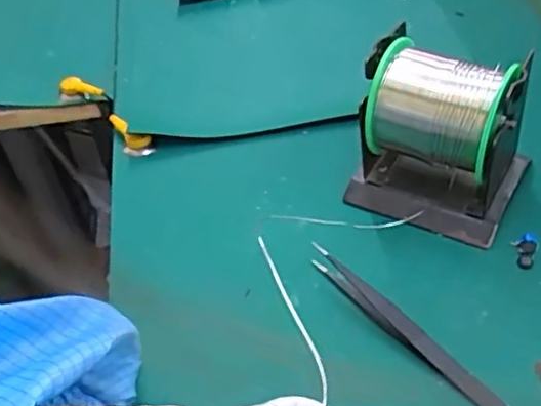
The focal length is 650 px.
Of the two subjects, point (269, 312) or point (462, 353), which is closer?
point (462, 353)

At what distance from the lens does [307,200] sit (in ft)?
1.33

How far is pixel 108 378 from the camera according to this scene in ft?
1.01

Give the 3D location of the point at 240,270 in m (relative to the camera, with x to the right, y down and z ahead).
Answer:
(-0.017, 0.039, 0.376)

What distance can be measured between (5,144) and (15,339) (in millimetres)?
446

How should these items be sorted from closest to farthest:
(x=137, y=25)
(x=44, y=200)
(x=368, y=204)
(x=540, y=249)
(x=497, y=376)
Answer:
1. (x=497, y=376)
2. (x=540, y=249)
3. (x=368, y=204)
4. (x=137, y=25)
5. (x=44, y=200)

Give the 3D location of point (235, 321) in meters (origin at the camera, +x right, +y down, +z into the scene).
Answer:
(-0.019, 0.066, 0.361)

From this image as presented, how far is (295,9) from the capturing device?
581 mm

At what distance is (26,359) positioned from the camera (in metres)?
0.29

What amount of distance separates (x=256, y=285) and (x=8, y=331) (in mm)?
128

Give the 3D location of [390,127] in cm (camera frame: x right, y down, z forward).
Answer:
(7.0, -4.4, 37.5)

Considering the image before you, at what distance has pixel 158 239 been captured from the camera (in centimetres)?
41.5

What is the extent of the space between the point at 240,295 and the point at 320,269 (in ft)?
0.15

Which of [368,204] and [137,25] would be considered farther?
[137,25]

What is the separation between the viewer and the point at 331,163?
1.389 feet

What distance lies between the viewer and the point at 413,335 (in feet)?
1.04

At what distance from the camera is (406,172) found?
0.40 metres

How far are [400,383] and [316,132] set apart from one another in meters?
0.20

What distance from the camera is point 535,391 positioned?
0.29m

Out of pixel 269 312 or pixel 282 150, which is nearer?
pixel 269 312

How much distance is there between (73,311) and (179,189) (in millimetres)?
155

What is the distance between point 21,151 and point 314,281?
1.455ft

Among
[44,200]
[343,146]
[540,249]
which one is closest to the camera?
[540,249]
